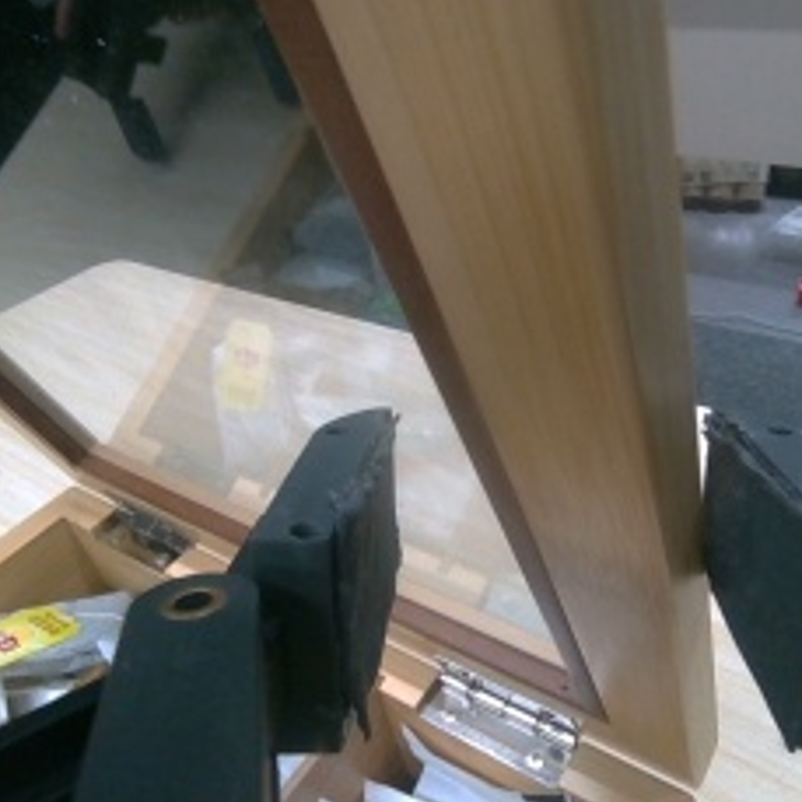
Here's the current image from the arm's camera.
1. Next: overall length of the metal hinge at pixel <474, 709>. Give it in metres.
Approximately 0.037 m
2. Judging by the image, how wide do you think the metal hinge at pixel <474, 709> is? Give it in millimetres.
Approximately 15 mm
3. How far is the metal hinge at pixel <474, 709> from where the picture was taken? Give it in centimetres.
Approximately 18.5 cm
